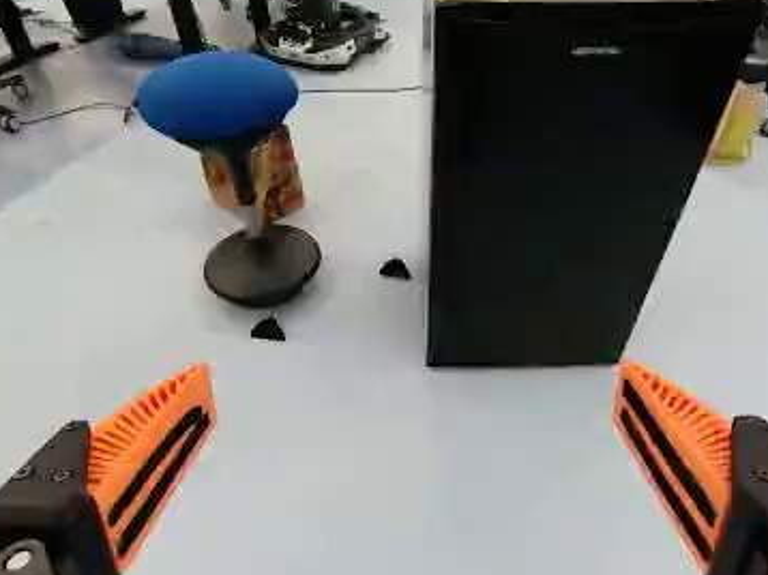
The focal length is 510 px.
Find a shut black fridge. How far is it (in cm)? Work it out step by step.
Location: (578, 189)
Endpoints: (429, 143), (708, 145)
Span in the image = √((708 - 429)² + (145 - 143)²) = 279 px
Actual span ≈ 45.4 cm
Depth = focal length · actual span / span in the image = 510 · 45.4 / 279 = 83.0 cm
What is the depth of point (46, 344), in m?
1.261
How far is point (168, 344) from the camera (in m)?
1.259
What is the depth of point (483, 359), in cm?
118.3
